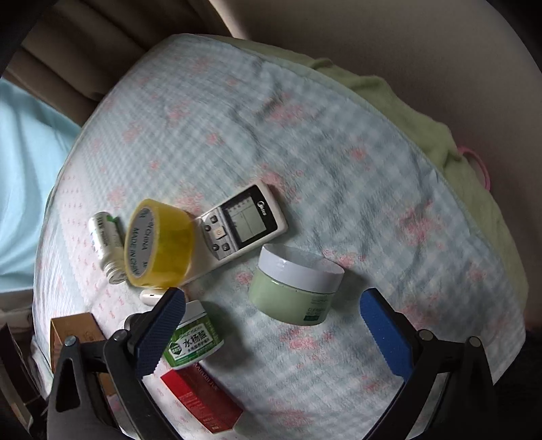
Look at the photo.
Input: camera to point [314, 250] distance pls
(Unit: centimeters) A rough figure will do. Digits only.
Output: 19
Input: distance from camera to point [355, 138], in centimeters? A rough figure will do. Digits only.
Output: 19
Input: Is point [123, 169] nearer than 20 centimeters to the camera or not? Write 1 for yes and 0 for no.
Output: 0
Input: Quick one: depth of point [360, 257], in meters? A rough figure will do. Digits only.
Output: 0.18
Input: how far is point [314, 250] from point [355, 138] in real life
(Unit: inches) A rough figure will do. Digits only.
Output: 5
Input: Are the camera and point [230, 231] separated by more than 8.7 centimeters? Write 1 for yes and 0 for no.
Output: 1
